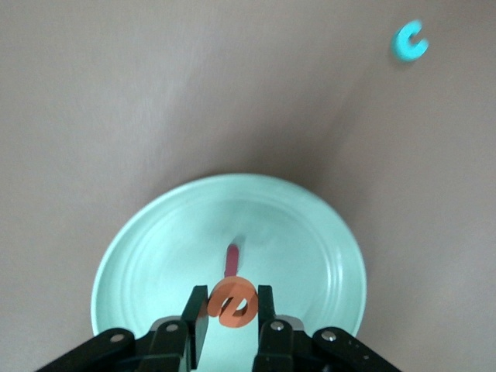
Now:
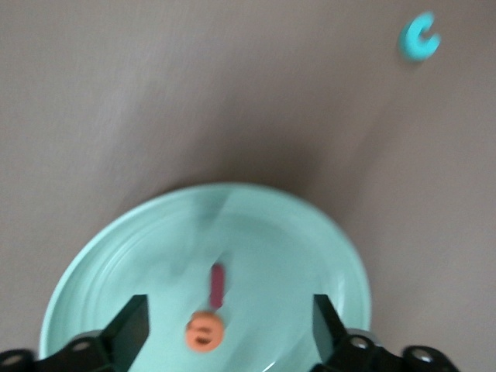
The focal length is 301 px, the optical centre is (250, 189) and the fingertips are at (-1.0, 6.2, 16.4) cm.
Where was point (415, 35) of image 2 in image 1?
[405, 39]
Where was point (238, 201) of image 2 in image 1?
[252, 189]
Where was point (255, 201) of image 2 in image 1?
[266, 189]
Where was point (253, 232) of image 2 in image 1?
[264, 216]
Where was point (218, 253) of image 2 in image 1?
[234, 233]
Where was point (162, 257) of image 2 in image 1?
[185, 237]
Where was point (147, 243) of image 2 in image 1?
[173, 225]
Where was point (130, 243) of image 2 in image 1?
[160, 224]
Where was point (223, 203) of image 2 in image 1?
[239, 191]
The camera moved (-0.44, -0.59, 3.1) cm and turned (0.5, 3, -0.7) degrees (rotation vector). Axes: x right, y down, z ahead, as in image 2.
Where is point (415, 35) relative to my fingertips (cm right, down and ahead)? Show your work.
Same point in image 1: (405, 39)
Lens distortion: small
Without the rotation = (405, 39) rotated by (-0.5, -3, 0.7) degrees = (387, 48)
Parallax in x = 387 − 415 = -28 px
Pixels from centre = 387 − 250 = 137 px
Depth = (focal length × move right − pixels from centre × move ahead) / parallax = (301 × (-0.44) − 137 × 3.1) / (-28) = (-132.44 − 424.7) / (-28) = -557.14 / (-28) = 19.9 cm
Right of the camera ≈ 11.1 cm
Down from the camera ≈ -10.3 cm
Offset = (right, down, depth) − fingertips = (11.1, -10.3, 19.9) − (-1.0, 6.2, 16.4) = (12.1, -16.5, 3.5) cm
Is that point where the fingertips would close? no
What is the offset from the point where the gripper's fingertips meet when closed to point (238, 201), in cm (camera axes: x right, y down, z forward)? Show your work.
Same point in image 1: (252, 189)
Lens distortion: small
Without the rotation = (252, 189) rotated by (-0.5, -3, 0.7) degrees = (236, 192)
Parallax in y = 192 − 201 = -9 px, too small to triangulate
Estimated depth ≈ 17.4 cm
Right of the camera = (x − centre x) × depth / focal length = (238 − 250) × 17.4 / 301 = -0.7 cm
Down from the camera = (y − centre y) × depth / focal length = (201 − 189) × 17.4 / 301 = 0.7 cm
Offset = (right, down, depth) − fingertips = (-0.7, 0.7, 17.4) − (-1.0, 6.2, 16.4) = (0.3, -5.5, 1.0) cm
Is that point where the fingertips would close? no
